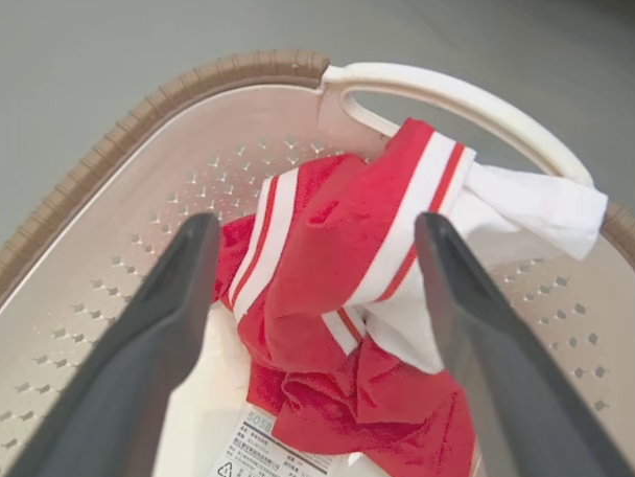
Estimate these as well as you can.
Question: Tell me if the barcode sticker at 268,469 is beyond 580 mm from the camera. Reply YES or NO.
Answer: NO

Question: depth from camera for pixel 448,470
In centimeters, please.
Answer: Roughly 26.8 cm.

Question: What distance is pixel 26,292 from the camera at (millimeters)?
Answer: Pixel 26,292 sits about 195 mm away.

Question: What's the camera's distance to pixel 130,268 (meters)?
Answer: About 0.244 m.

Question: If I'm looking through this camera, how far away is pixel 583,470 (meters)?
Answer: Depth: 0.054 m.

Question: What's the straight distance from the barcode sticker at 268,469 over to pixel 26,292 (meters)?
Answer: Straight line: 0.172 m.

